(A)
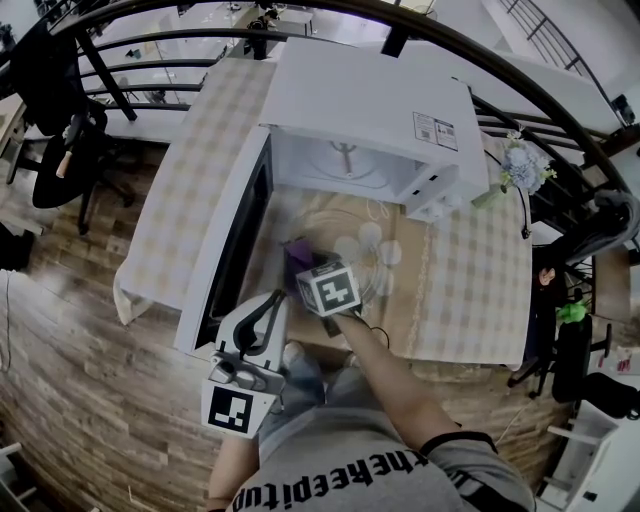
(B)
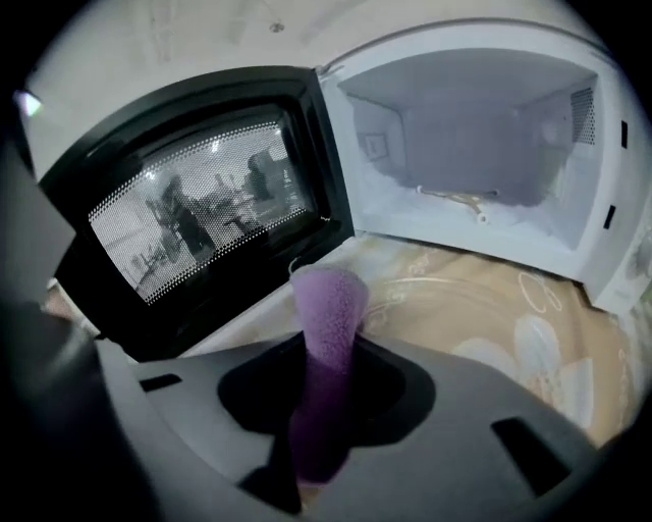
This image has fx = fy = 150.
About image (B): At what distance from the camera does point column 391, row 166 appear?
28.4 centimetres
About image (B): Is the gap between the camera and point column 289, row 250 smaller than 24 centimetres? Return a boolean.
True
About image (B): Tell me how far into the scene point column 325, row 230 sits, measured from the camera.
19.4 centimetres
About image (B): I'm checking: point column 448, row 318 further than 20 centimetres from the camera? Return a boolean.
False
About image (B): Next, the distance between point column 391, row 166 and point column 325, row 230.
23.1 centimetres
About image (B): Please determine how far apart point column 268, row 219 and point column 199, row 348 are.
16.8 centimetres
